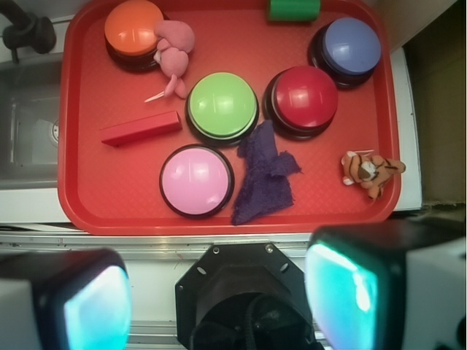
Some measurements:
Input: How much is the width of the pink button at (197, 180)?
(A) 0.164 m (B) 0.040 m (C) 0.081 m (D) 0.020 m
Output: (C) 0.081 m
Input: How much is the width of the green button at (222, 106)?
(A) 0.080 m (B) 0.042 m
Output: (A) 0.080 m
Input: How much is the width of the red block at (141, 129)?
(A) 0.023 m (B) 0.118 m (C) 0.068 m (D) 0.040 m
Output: (A) 0.023 m
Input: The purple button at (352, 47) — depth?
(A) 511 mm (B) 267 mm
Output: (B) 267 mm
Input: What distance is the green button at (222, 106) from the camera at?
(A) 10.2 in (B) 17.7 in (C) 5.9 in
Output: (A) 10.2 in
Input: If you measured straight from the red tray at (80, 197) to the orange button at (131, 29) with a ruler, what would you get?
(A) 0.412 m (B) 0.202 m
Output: (B) 0.202 m
